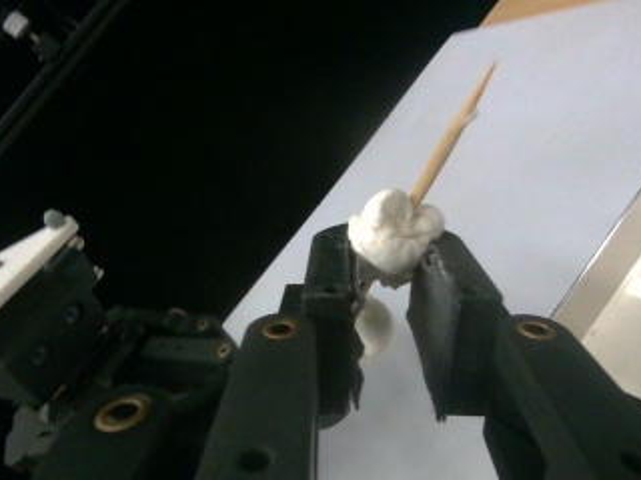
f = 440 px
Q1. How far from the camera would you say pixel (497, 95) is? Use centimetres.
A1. Close to 36.1 centimetres.

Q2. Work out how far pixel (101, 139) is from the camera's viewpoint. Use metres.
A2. That's 0.902 metres.

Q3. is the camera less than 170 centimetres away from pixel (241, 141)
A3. yes

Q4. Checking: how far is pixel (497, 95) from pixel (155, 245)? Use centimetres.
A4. approx 81.3 centimetres

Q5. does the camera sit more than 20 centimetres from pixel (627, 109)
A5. yes

